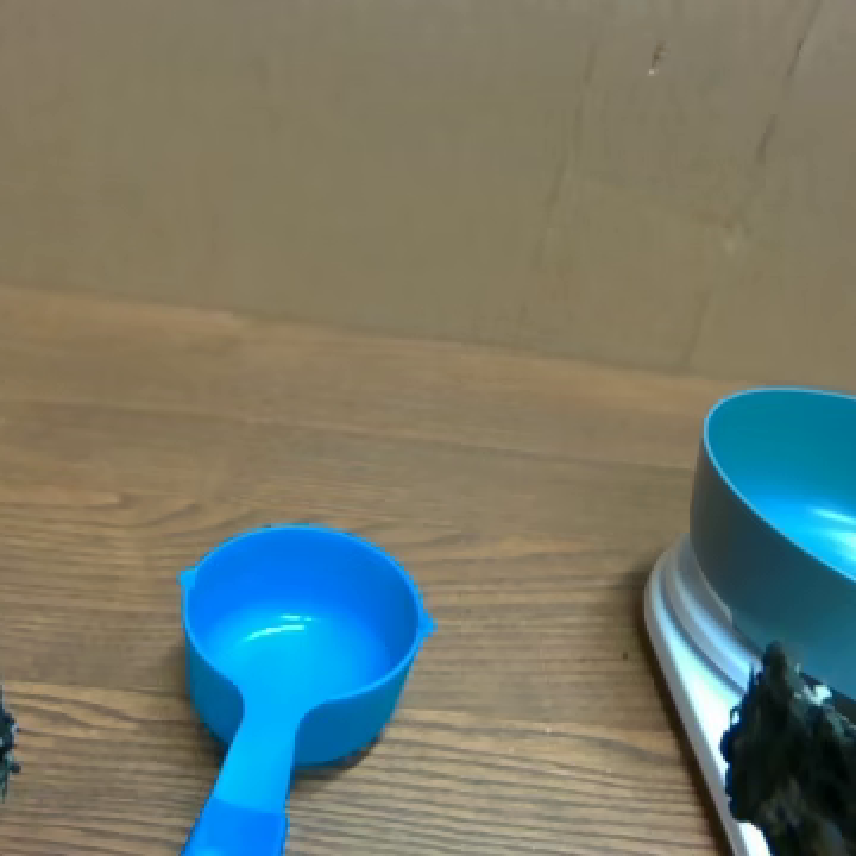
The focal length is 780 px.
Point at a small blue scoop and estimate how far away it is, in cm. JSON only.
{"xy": [307, 626], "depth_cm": 31.8}
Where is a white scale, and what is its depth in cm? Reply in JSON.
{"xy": [705, 655], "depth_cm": 31.7}
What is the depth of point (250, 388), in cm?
50.8
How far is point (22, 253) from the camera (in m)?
0.591
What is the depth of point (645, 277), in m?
0.613
